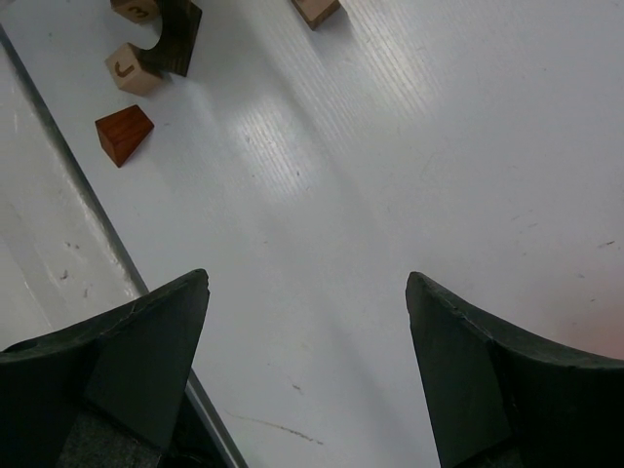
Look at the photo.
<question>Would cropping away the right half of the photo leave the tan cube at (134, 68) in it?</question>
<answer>yes</answer>
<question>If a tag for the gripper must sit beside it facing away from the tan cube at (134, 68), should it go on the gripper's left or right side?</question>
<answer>right</answer>
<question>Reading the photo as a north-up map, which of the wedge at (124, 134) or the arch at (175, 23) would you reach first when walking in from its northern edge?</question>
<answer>the arch</answer>
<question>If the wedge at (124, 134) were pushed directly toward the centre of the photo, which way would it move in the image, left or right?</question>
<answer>right</answer>
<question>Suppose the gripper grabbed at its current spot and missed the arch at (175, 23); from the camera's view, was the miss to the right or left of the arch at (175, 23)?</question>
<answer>right</answer>
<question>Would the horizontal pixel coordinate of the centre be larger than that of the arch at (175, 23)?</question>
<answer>yes</answer>
